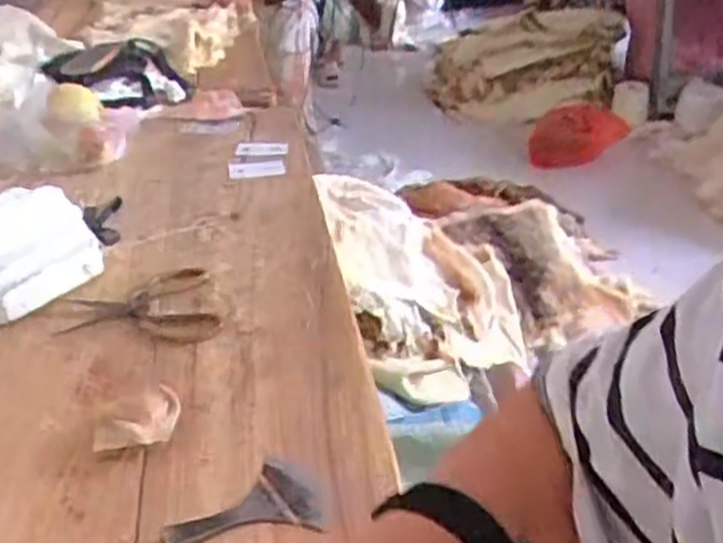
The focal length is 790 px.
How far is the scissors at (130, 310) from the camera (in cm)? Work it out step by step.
Edge pixels: (62, 304), (203, 268)
True size across the line of sight ≈ 16.0 cm
Apparent size = √((203 − 62)² + (304 − 268)²) = 146 px
Distance from the camera = focal length × true size / apparent size = 790 × 16.0 / 146 = 86.6 cm
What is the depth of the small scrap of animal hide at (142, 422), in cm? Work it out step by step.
Edge pixels: (95, 425), (182, 411)
True size across the line of sight ≈ 7.9 cm
Apparent size = √((182 − 95)² + (425 − 411)²) = 88 px
Distance from the camera = focal length × true size / apparent size = 790 × 7.9 / 88 = 70.9 cm
